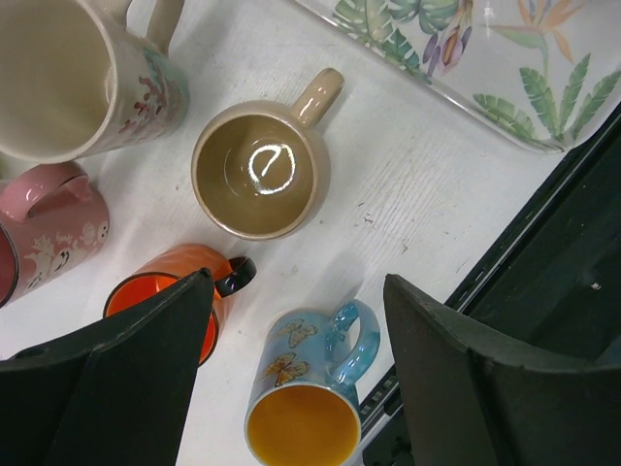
Compared with the pink mug @ 54,217, the tray @ 531,67 sits to the right in the photo.
The side of the image the orange mug @ 184,259 must move toward to reach the pink mug @ 54,217 is the left.
